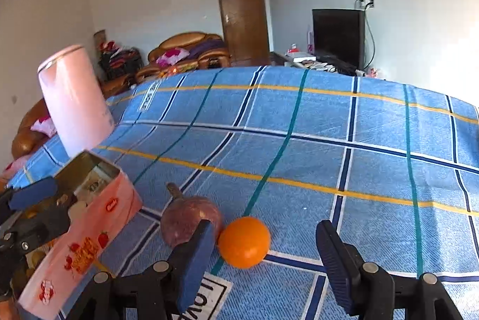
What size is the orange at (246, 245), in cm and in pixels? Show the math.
Actual span: about 3.5 cm
Edge pixels: (230, 223), (259, 263)
Span in the image = sqrt((259 - 230)^2 + (263 - 223)^2) = 49 px
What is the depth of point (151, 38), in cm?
311.7
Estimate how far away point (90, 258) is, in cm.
14.5
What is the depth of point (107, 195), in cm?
16.3
